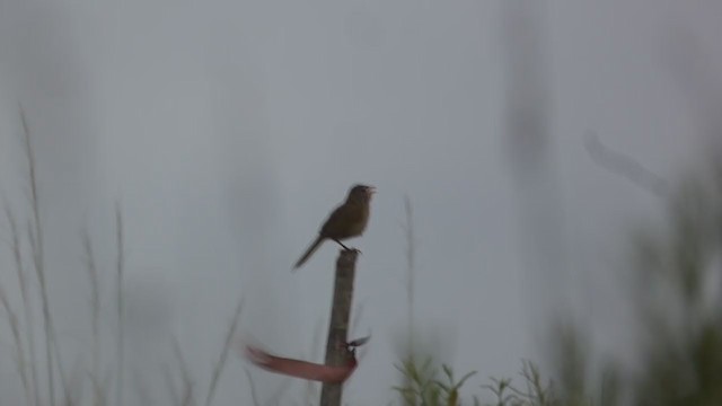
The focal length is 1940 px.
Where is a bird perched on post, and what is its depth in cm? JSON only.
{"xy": [344, 220], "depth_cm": 324.9}
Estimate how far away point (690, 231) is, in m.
1.840
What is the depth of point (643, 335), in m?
1.880
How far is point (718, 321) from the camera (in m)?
1.854
